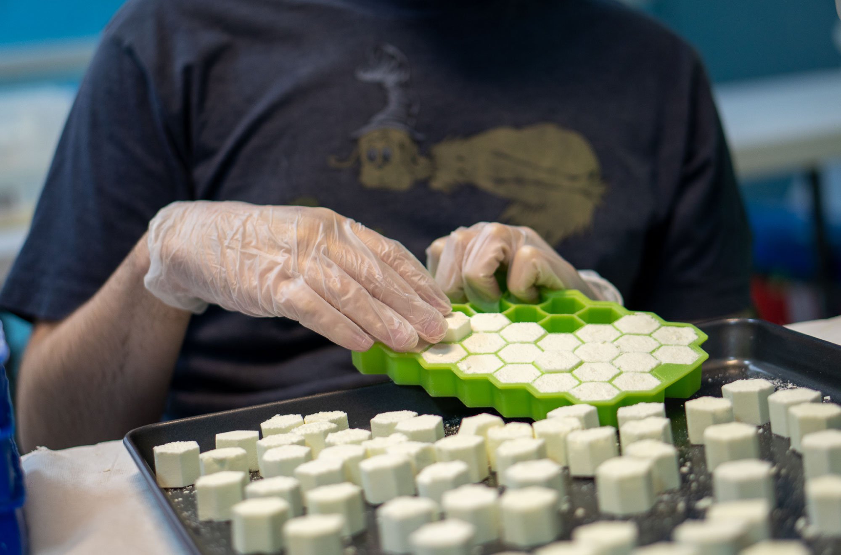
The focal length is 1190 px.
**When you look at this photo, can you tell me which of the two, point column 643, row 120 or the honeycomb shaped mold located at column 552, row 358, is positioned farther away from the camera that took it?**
point column 643, row 120

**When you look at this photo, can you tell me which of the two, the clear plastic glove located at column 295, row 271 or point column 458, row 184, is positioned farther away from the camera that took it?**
point column 458, row 184

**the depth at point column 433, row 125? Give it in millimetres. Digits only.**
886

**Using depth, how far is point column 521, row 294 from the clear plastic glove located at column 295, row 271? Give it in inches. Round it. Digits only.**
6

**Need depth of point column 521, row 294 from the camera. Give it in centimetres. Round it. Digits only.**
74

